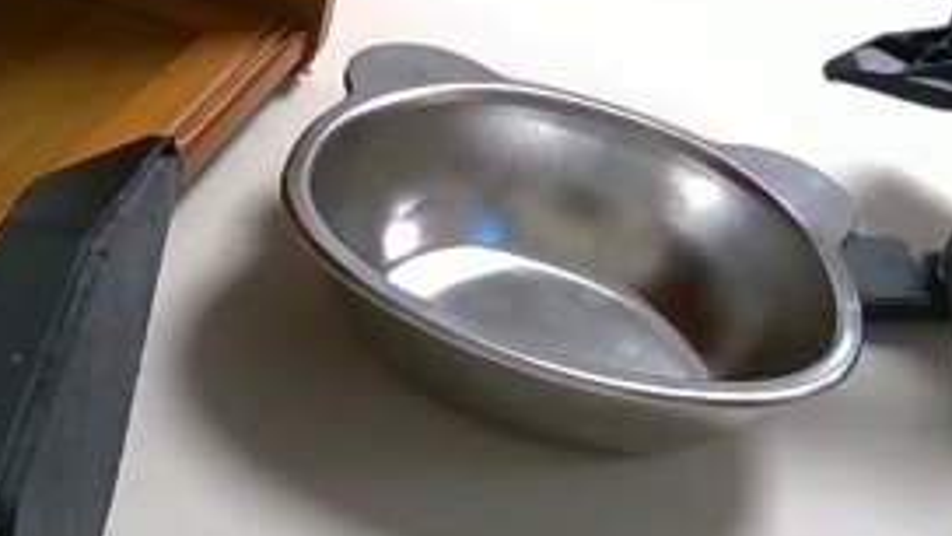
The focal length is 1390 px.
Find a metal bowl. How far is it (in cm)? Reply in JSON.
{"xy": [596, 275], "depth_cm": 39.6}
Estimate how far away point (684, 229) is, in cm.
39.2
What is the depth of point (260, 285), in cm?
35.8
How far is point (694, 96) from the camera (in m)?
0.51
